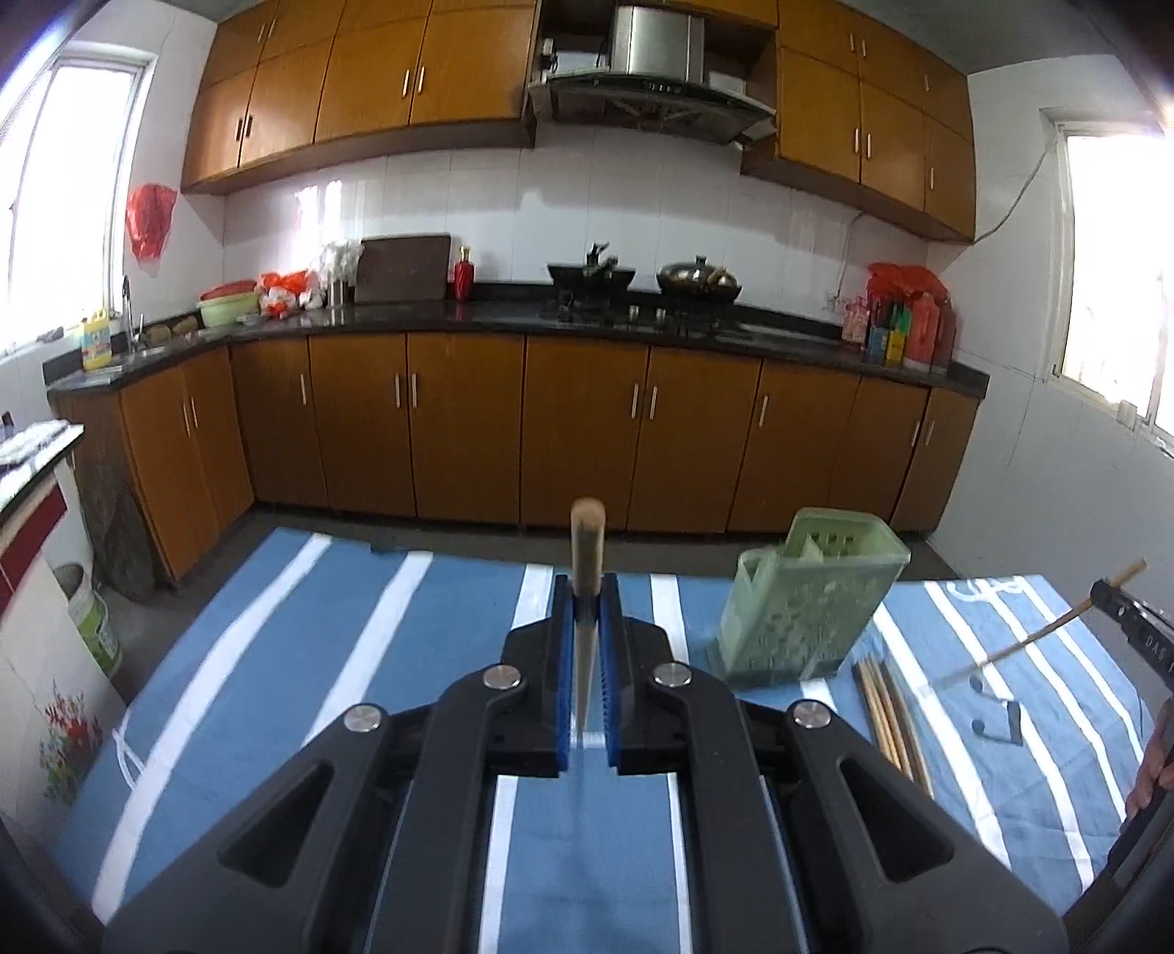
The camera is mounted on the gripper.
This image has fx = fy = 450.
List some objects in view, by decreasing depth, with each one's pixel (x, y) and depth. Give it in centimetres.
- red bottle: [464, 269], 165.5 cm
- dark cutting board: [409, 268], 165.3 cm
- red plastic bag: [886, 281], 161.3 cm
- red plastic bag: [297, 282], 159.3 cm
- red bottle: [921, 342], 149.9 cm
- black wok: [687, 293], 147.9 cm
- red bottle: [947, 324], 147.4 cm
- black wok: [577, 279], 142.9 cm
- green plastic basket: [795, 609], 30.1 cm

